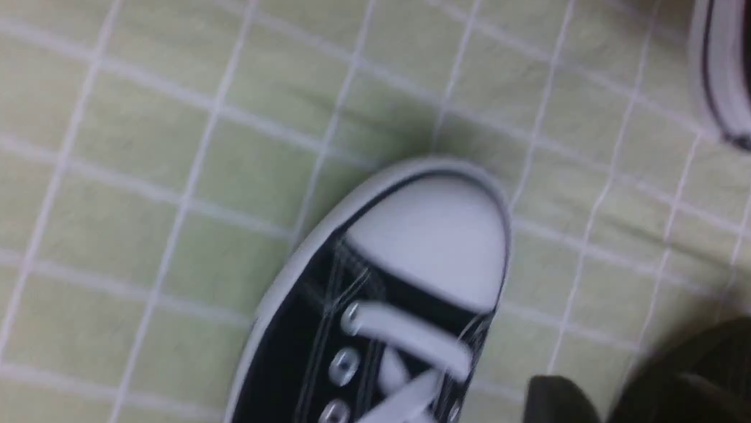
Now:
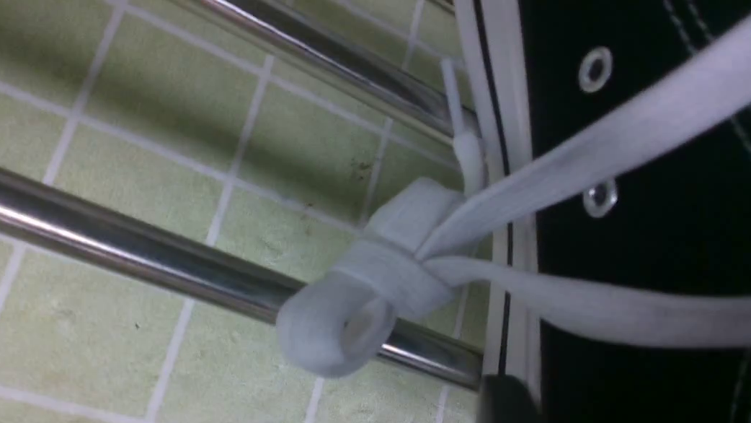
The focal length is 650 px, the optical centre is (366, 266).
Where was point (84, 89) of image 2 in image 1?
out of view
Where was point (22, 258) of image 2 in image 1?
out of view
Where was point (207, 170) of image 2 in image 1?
out of view
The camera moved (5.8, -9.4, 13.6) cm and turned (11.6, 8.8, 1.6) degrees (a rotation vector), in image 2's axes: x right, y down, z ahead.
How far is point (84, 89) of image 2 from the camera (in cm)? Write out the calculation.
Match in image 1: out of view, so can't triangulate
Depth ≈ 19.5 cm
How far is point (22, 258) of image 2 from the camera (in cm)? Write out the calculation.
Match in image 1: out of view, so can't triangulate
Depth ≈ 18.0 cm
